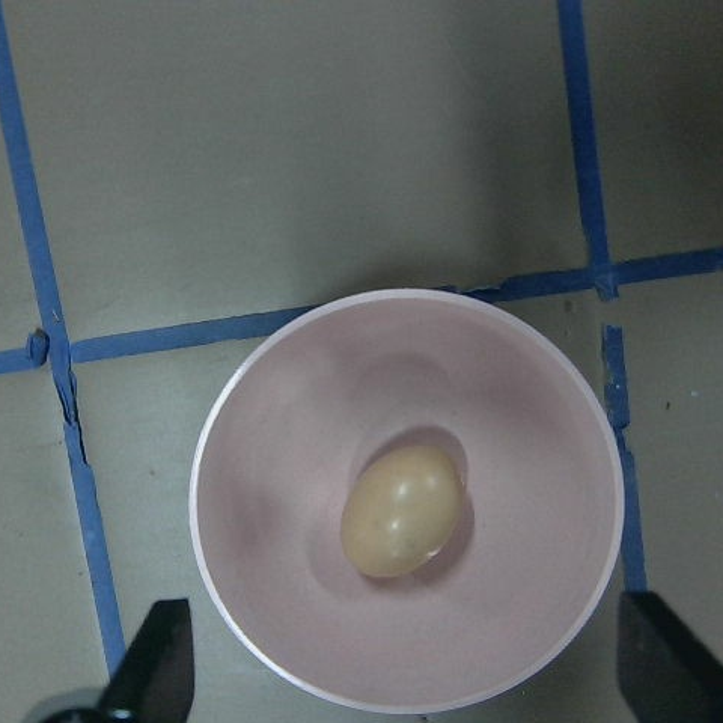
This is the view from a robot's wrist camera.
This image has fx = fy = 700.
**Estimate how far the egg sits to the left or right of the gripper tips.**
Approximately 10 millimeters right.

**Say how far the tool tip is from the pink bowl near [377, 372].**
Distance is 142 millimeters.

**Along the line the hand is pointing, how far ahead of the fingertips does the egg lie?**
109 millimeters.

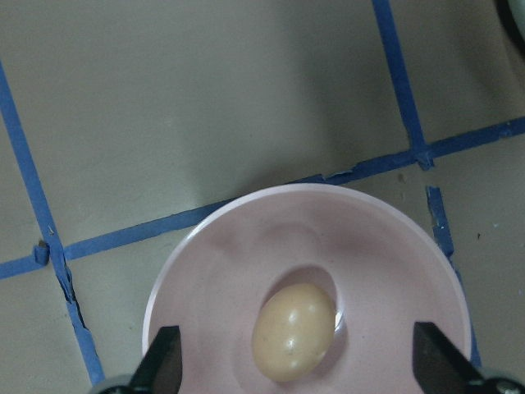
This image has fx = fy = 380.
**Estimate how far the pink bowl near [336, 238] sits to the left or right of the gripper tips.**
Approximately 29 millimeters right.

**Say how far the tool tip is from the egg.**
Distance is 46 millimeters.

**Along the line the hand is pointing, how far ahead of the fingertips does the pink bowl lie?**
63 millimeters.

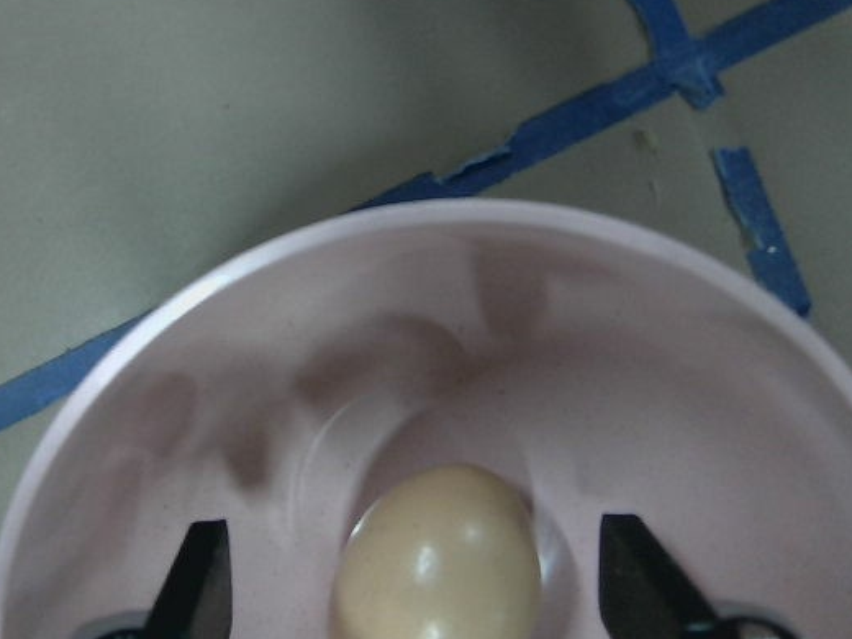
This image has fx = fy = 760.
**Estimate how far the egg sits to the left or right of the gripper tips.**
Approximately 5 millimeters right.

